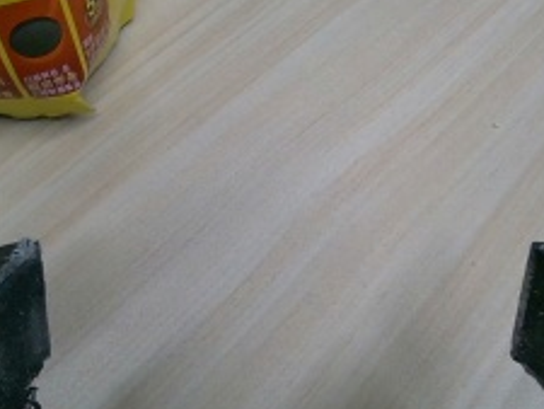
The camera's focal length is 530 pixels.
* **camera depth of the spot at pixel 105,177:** 14.7 cm
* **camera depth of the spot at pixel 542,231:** 15.3 cm
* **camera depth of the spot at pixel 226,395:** 11.9 cm
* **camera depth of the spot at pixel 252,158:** 15.5 cm
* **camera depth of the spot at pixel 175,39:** 17.9 cm
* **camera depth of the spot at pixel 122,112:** 16.0 cm
